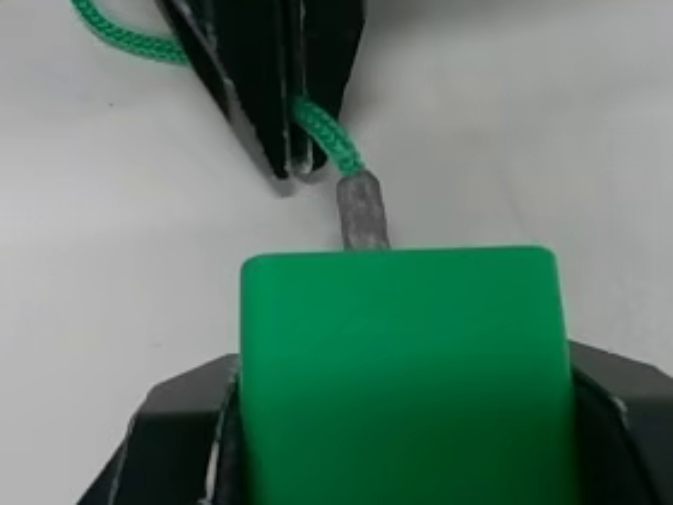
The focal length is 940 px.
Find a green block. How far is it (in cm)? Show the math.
Location: (405, 373)
Opposite edges: (244, 425), (573, 408)
Span in pixels = sqrt((573 - 244)**2 + (425 - 408)**2) = 329 px
Physical span ~ 2.7 cm
Distance from the camera = focal length * physical span / span in pixels = 940 * 2.7 / 329 = 7.7 cm
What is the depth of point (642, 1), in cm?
12.5
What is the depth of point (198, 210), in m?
0.11
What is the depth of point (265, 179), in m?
0.12
